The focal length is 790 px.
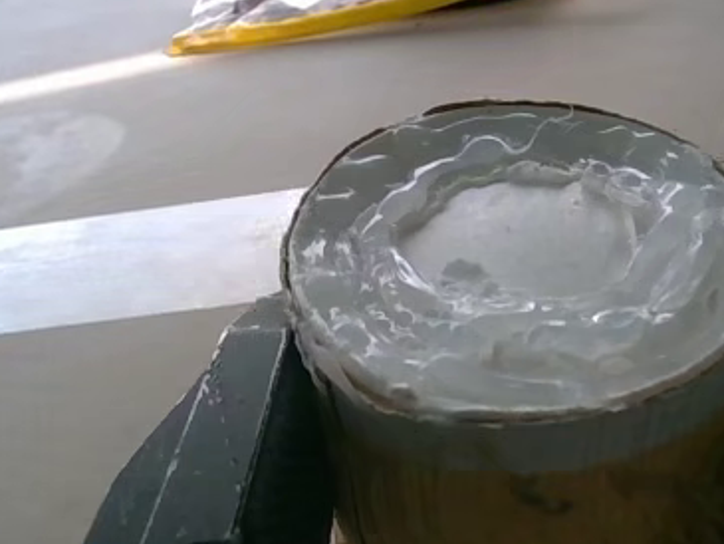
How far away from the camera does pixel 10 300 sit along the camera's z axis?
10.27 inches

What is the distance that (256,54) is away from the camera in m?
0.411

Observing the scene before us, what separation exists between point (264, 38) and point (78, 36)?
15.0cm

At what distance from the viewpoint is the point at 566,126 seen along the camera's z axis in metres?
0.090

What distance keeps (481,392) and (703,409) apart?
0.061ft

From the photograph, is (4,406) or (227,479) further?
(4,406)

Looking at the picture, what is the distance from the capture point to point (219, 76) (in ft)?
1.306

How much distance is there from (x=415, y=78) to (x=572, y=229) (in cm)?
27.9

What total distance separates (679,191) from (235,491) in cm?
5.2

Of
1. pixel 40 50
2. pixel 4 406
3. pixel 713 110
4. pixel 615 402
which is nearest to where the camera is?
pixel 615 402

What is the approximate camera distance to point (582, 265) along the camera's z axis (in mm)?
74

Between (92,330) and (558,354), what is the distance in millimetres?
196

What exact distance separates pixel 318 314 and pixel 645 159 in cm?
4.0

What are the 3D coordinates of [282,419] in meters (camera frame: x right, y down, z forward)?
(-0.007, 0.013, 0.072)

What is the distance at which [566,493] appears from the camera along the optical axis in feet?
0.209

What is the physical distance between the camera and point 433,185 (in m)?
0.086

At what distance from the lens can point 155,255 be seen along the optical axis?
0.266 m

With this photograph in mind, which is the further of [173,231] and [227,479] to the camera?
[173,231]

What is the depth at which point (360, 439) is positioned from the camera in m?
0.071

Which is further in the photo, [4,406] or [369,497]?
[4,406]

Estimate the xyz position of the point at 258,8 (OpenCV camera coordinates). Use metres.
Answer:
(-0.055, -0.141, 0.424)

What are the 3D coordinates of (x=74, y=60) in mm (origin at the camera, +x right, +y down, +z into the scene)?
(-165, -122, 466)

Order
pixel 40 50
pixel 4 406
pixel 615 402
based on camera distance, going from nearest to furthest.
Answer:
pixel 615 402, pixel 4 406, pixel 40 50
